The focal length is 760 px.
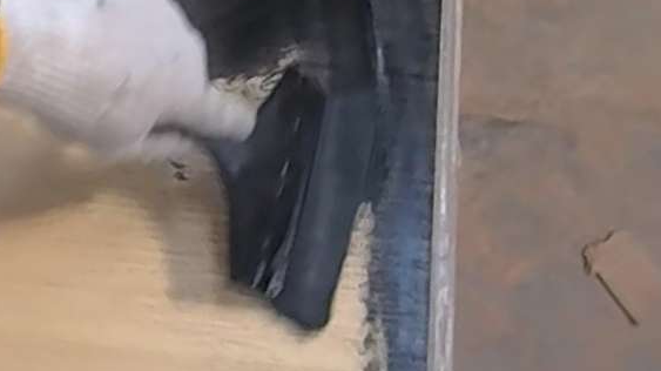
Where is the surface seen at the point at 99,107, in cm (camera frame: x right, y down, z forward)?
(-11.4, -3.9, 37.0)

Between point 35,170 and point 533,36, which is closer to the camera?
point 35,170

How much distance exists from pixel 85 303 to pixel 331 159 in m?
0.196

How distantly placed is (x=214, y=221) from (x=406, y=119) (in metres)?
0.160

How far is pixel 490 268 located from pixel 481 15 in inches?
22.77

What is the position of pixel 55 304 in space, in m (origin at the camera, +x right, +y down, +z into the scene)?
(-0.183, 0.079, 0.499)

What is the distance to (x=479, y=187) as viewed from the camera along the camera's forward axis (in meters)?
1.516

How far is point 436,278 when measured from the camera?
1.732ft

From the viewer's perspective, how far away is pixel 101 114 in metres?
0.372

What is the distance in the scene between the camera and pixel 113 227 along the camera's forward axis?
0.520 m

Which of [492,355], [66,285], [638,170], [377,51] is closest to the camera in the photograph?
[66,285]

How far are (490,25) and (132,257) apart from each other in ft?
4.373

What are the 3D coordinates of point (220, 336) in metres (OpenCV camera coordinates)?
(-0.073, 0.100, 0.497)

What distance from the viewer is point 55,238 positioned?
515 mm

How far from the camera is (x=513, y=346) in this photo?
1.431 metres

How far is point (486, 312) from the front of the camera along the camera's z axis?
145.2 cm

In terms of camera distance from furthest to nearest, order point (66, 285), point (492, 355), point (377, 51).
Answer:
point (492, 355) > point (377, 51) > point (66, 285)

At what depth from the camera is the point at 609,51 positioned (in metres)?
1.656

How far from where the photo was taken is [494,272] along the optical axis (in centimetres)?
148.1

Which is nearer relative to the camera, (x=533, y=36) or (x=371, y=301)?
(x=371, y=301)

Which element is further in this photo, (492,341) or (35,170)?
(492,341)

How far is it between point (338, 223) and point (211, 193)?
3.65 inches

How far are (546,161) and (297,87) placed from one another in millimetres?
1118
